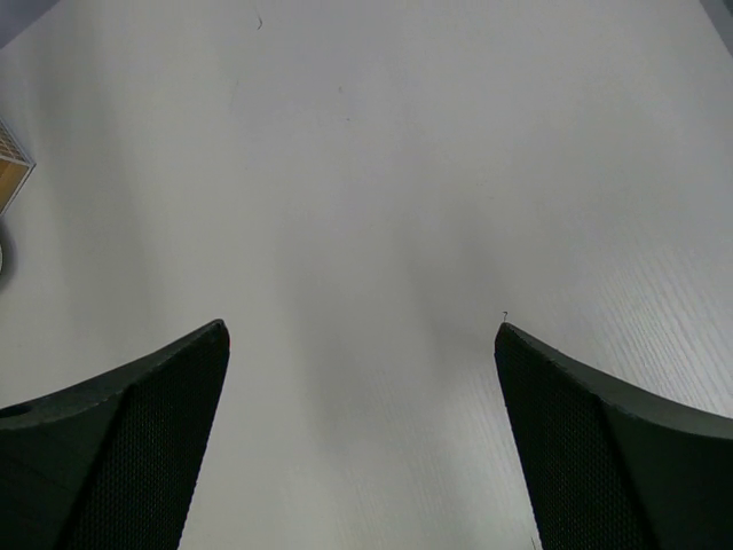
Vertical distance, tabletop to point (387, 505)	0.0 inches
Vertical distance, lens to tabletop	12.1 inches
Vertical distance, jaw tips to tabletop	6.7 inches
